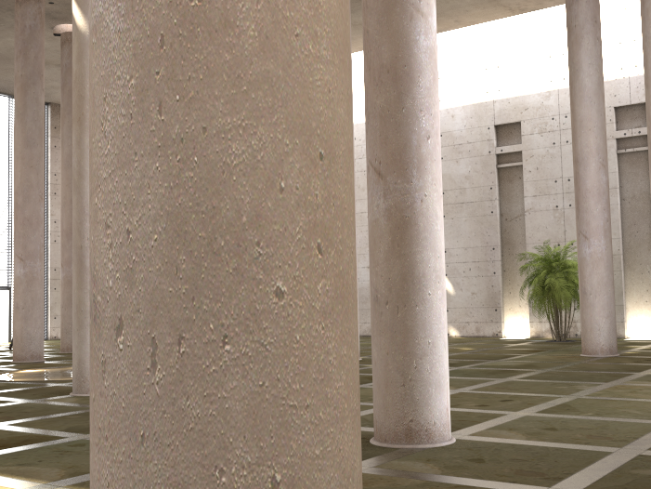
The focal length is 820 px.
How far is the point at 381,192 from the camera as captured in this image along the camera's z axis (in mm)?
8456

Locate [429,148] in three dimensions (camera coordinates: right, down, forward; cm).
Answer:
(107, -99, 845)

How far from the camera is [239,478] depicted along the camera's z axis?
6.90 feet

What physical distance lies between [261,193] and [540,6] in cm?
2573

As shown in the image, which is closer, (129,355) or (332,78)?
(129,355)

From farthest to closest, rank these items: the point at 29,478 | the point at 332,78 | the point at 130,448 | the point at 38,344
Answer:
the point at 38,344, the point at 29,478, the point at 332,78, the point at 130,448

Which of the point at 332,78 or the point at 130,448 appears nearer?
the point at 130,448

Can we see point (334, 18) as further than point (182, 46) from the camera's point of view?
Yes

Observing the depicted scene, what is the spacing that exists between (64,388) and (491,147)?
715 inches

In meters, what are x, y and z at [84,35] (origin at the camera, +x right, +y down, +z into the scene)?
(-4.10, -3.56, 14.09)

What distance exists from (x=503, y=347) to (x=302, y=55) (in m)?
21.7

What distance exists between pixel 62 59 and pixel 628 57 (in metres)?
18.1

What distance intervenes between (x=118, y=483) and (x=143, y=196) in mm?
757

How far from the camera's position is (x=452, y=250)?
2935cm

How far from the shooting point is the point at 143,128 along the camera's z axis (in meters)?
2.19

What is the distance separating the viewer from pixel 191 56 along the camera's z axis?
2.17 meters

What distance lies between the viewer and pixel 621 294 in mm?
25786

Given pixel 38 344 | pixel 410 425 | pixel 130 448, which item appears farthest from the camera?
pixel 38 344

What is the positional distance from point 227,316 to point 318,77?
0.71 metres

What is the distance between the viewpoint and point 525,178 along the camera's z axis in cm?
2783

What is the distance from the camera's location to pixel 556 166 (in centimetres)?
2718

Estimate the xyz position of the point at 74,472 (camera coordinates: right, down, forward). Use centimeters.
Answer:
(-224, 204, 745)

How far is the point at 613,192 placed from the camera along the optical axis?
85.5 feet
